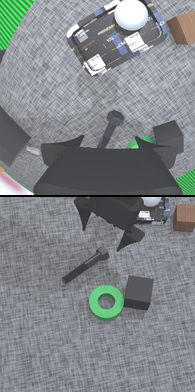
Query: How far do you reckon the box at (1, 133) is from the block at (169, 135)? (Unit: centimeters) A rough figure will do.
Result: 36 cm
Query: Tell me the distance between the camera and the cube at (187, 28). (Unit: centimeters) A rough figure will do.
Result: 11 cm
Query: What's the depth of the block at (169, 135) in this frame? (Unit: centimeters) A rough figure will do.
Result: 17 cm
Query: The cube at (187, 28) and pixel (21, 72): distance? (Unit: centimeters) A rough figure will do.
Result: 29 cm
